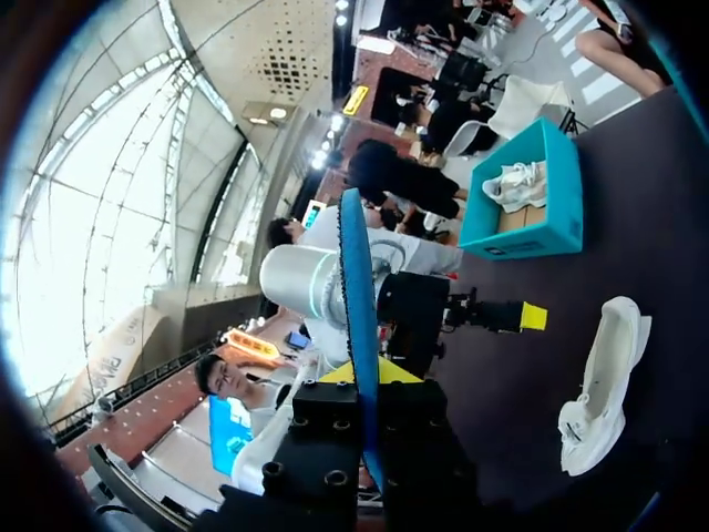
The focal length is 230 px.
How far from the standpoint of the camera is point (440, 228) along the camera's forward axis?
9.528ft

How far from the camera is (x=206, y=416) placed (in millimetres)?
2145

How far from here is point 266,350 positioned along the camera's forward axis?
4.402 m

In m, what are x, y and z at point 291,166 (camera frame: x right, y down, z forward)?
(-2.209, -2.964, 5.799)

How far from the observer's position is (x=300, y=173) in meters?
6.275

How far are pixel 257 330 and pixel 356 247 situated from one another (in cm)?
686.3

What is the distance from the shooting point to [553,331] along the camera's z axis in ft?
1.231

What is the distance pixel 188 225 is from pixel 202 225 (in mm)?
462

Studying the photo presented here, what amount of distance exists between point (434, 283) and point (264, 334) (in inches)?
258.61

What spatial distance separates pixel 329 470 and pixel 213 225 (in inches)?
251.73

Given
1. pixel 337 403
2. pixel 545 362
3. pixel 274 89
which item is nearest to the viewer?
pixel 337 403

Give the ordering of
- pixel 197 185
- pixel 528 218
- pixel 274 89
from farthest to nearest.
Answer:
pixel 274 89
pixel 197 185
pixel 528 218

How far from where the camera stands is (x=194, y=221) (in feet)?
13.977

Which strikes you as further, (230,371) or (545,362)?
(230,371)

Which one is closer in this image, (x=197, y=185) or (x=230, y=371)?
(x=230, y=371)

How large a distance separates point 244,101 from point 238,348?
626.4 centimetres

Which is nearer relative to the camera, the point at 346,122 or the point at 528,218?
the point at 528,218

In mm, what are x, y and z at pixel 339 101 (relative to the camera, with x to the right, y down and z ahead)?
(-842, -4611, 5014)

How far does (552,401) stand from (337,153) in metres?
6.820

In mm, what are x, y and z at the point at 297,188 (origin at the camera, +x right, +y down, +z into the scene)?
(-2235, -2550, 6549)

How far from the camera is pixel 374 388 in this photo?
0.262 ft

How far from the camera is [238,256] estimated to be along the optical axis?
602.7 cm

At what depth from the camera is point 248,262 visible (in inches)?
251.12
